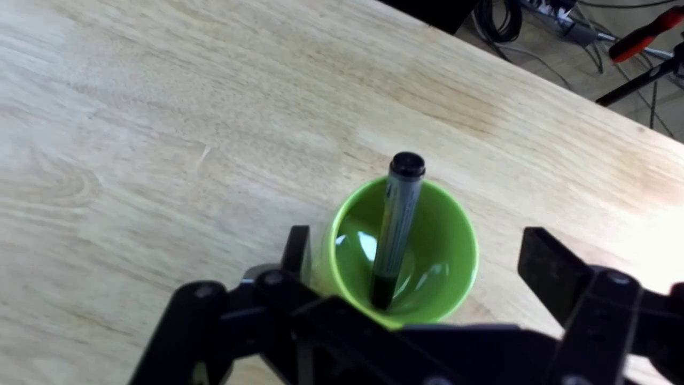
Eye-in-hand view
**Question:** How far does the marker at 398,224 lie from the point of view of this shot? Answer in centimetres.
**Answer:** Roughly 21.1 centimetres.

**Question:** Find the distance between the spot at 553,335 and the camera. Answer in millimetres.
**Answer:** About 322 millimetres.

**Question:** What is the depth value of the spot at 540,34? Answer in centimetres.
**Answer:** I'd estimate 125.4 centimetres.

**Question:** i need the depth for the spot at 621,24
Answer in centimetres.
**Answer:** It's about 133.8 centimetres away.

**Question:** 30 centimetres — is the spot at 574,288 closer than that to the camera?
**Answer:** Yep

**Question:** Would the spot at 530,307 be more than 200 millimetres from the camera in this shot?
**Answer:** Yep

